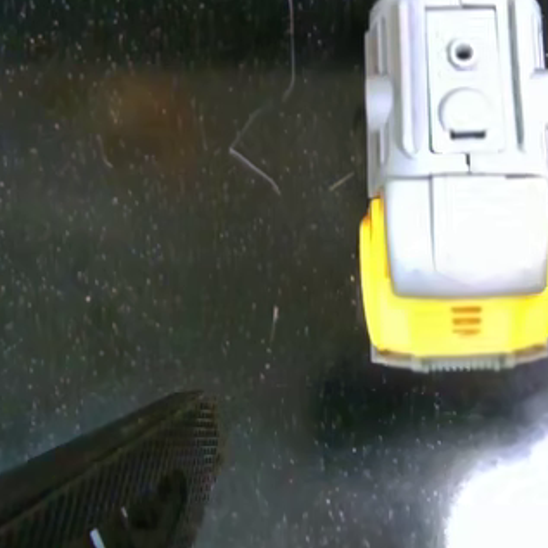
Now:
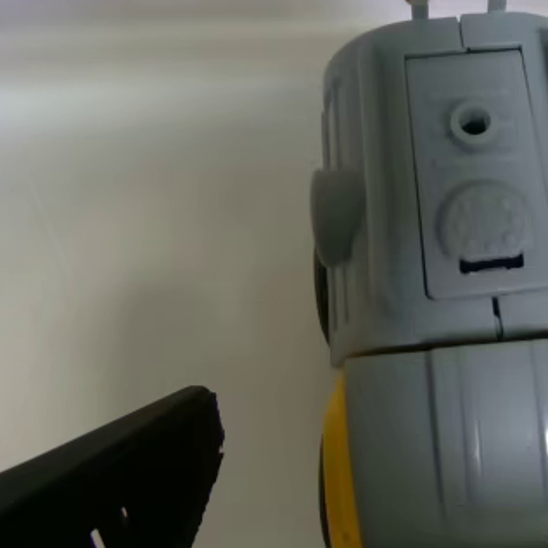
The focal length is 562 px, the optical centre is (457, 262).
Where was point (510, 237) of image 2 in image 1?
moved
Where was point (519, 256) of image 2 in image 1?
moved
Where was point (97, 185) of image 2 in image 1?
out of view
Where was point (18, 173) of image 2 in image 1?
out of view
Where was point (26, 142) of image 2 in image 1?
out of view
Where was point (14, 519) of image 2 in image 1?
on the gripper
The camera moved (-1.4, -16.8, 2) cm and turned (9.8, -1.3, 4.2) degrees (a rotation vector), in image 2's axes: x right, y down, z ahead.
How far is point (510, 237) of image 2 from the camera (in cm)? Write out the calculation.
In image 1: it moved, so can't triangulate
Depth ≈ 7.0 cm
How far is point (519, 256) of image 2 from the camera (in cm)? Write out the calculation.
In image 1: it moved, so can't triangulate
Depth ≈ 7.0 cm
